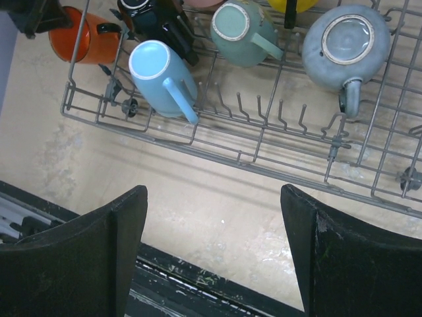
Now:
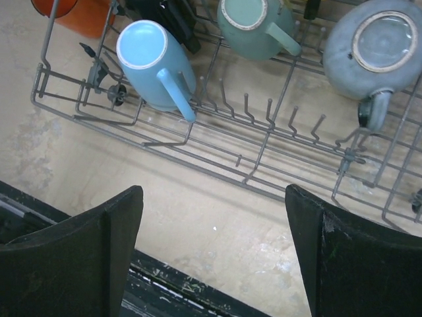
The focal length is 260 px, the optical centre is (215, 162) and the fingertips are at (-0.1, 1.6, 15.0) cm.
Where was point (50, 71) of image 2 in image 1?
[75, 88]
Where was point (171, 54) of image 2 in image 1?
[173, 65]
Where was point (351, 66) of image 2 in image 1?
[323, 62]
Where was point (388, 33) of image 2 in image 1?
[350, 32]
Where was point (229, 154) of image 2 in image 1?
[231, 150]
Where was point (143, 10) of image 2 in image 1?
[149, 33]
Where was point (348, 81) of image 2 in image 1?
[323, 75]
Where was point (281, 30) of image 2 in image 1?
[263, 38]
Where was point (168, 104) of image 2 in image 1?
[174, 110]
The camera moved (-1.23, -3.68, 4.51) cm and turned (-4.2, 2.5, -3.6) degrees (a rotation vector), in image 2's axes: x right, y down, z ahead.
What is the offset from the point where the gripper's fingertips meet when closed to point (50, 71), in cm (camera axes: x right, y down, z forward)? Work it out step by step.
Same point in image 1: (75, 88)
Lens distortion: small
Corrected for the turn = (75, 88) rotated by (4.2, -2.5, 3.6) degrees = (62, 55)
Shift in y = 55 - 71 = -16 px
Pixels from centre = 55 - 162 = -107 px
Depth = (focal length * move down - pixels from centre * move ahead) / shift = (260 * (-3.68) - (-107) * 4.51) / (-16) = (-956.8 - (-482.57)) / (-16) = -474.23 / (-16) = 29.6 cm
Right of the camera ≈ -19.1 cm
Down from the camera ≈ -10.4 cm
From the fingertips = (right, down, depth) - fingertips = (-19.1, -10.4, 29.6) - (-0.1, 1.6, 15.0) = (-19.0, -12.0, 14.6) cm
If I closed now, would that point be between the fingertips? no
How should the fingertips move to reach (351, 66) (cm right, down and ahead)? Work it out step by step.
Same point in image 1: (323, 62)
Lens distortion: small
Corrected for the turn = (323, 62) rotated by (4.2, -2.5, 3.6) degrees = (320, 48)
Shift in x = 320 - 351 = -31 px
Pixels from centre = 320 - 215 = 105 px
Depth = (focal length * move right - pixels from centre * move ahead) / shift = (260 * (-1.23) - 105 * 4.51) / (-31) = (-319.8 - 473.55) / (-31) = -793.35 / (-31) = 25.6 cm
Right of the camera ≈ 13.6 cm
Down from the camera ≈ -9.5 cm
From the fingertips = (right, down, depth) - fingertips = (13.6, -9.5, 25.6) - (-0.1, 1.6, 15.0) = (13.7, -11.1, 10.6) cm
If I closed now, would that point be between the fingertips? no
